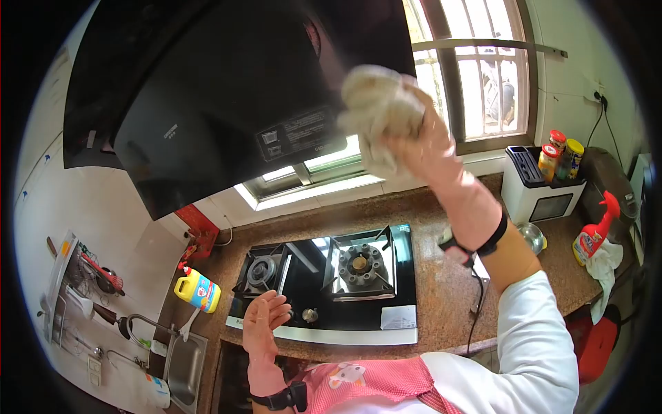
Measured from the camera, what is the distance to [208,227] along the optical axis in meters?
1.017

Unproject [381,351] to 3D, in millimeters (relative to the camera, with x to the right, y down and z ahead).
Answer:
(123, 367, 479)

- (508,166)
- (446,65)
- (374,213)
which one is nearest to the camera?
(446,65)

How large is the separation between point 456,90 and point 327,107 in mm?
495

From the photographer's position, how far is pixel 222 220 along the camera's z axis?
992 mm

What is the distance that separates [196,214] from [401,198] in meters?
1.034

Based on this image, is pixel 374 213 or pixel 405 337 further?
pixel 374 213

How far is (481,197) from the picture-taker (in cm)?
20.8

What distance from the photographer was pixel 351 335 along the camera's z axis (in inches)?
20.60

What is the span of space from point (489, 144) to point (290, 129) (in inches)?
27.54

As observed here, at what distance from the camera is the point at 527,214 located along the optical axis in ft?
1.673

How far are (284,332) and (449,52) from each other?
39.40 inches

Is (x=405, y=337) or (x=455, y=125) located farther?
(x=455, y=125)

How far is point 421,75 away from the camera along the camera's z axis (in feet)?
1.893

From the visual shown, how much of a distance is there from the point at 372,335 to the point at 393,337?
0.057 meters

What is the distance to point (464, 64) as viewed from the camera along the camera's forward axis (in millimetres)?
485

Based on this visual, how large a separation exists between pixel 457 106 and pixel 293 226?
2.583ft

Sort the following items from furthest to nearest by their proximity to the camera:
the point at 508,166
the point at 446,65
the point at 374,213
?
the point at 374,213 > the point at 508,166 > the point at 446,65

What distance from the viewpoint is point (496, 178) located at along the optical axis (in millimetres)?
604

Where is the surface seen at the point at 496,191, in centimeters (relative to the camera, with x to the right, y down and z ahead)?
(60.9, -9.3, 62.9)

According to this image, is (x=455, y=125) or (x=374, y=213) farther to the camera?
(x=374, y=213)

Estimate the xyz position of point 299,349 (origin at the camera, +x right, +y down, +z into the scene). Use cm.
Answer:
(-11.6, 42.1, 56.1)

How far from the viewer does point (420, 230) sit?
2.255ft
